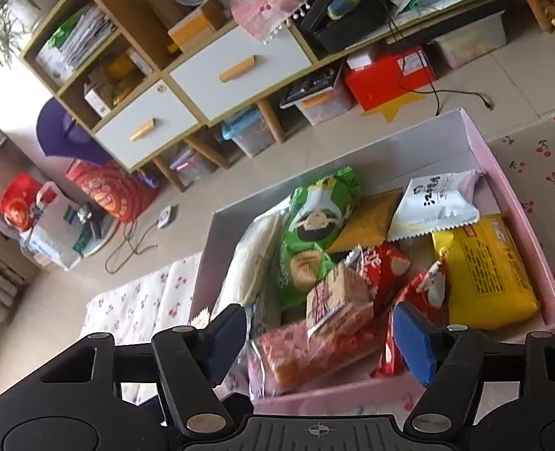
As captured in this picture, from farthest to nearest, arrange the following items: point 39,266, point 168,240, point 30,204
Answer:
point 39,266
point 30,204
point 168,240

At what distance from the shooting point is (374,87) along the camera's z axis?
96.1cm

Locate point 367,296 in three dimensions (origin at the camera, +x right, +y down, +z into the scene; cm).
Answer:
(4.7, 3.8, 19.7)

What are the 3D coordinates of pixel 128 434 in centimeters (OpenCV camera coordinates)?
(-2.5, 3.4, 5.3)

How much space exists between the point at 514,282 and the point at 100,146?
1408 millimetres

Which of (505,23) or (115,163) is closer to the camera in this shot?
(505,23)

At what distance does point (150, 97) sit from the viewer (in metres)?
1.069

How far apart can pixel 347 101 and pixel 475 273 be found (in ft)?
3.110

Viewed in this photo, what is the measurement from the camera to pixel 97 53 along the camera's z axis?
0.962 meters

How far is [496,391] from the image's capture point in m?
0.165

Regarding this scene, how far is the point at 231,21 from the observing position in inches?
34.89

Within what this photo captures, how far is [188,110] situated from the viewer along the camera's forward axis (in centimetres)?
109.7

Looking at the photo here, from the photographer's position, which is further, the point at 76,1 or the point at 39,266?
the point at 39,266

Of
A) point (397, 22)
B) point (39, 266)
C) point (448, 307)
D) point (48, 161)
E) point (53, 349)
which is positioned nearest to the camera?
point (448, 307)

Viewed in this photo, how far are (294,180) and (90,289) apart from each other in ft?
4.605

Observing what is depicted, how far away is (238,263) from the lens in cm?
28.7

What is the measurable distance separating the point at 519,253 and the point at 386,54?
2.807 feet

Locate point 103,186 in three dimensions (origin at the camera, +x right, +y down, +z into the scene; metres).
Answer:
(-0.703, -0.150, 1.427)

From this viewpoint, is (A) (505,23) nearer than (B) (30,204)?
Yes

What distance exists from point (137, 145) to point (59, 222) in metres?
0.732

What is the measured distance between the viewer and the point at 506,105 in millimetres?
721

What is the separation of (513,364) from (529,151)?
0.813 ft

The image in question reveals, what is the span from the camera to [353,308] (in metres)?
0.195
